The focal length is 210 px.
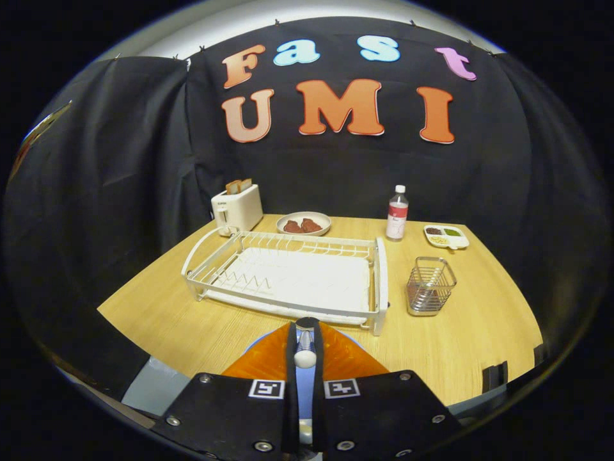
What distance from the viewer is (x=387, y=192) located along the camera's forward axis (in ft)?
2.615

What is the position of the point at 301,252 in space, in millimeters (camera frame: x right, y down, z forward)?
(-15, 71, 581)

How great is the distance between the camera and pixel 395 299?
382mm

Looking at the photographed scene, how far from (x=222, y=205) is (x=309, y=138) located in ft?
1.532

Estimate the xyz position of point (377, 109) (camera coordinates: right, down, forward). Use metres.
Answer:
(0.276, -0.544, 0.650)

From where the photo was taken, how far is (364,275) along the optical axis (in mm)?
463

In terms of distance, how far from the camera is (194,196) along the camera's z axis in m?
0.954

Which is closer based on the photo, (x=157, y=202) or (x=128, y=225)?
(x=128, y=225)

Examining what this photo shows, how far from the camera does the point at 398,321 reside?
1.064 ft

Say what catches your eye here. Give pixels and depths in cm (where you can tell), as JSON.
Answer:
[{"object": "spoon", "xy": [304, 353]}, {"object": "desk", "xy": [463, 339], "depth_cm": 24.5}, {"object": "plate", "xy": [304, 389]}]

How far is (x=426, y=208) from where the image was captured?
775 mm

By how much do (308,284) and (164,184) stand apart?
2.969 feet

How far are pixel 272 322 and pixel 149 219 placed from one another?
0.881m

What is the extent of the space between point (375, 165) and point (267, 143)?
471mm

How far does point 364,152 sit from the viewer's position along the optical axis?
0.754m

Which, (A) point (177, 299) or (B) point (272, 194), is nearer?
(A) point (177, 299)

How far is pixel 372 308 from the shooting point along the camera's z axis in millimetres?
359

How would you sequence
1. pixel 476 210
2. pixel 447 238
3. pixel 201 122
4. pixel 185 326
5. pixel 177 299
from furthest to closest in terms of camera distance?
1. pixel 201 122
2. pixel 476 210
3. pixel 447 238
4. pixel 177 299
5. pixel 185 326
